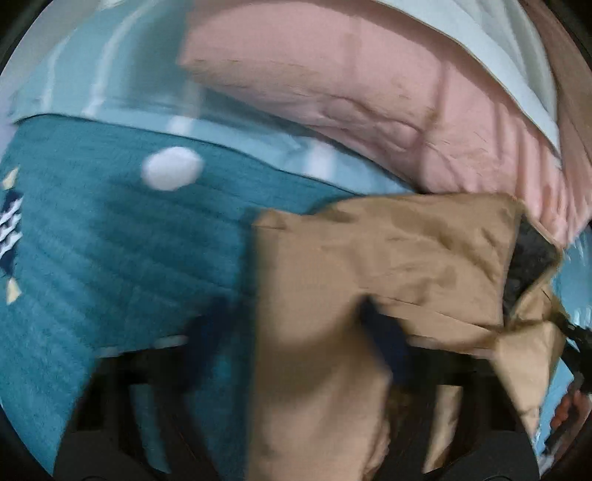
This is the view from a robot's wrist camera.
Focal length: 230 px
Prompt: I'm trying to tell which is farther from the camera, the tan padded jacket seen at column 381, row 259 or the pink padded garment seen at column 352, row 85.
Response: The tan padded jacket.

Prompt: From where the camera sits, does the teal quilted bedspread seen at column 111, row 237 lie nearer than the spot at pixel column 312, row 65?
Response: No.

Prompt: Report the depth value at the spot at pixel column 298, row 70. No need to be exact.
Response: 9 cm.

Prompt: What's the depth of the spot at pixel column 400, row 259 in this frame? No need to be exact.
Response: 12 cm.

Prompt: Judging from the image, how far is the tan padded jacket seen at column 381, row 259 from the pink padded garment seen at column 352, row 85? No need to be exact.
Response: 9 cm.

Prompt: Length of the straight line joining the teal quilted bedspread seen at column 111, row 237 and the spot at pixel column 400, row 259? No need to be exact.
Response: 18 cm.

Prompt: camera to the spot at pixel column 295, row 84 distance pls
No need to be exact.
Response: 10 cm.

